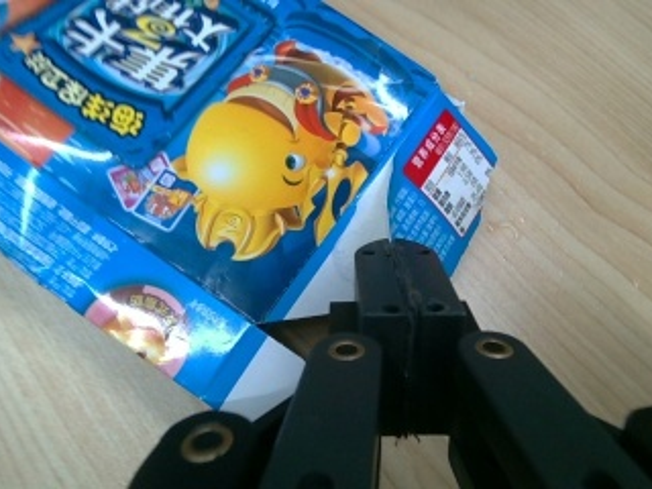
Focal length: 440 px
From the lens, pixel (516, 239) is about 14.7 cm away.
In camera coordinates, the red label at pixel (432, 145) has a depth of 12.6 cm.
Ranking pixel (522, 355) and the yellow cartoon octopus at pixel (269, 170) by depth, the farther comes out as the yellow cartoon octopus at pixel (269, 170).
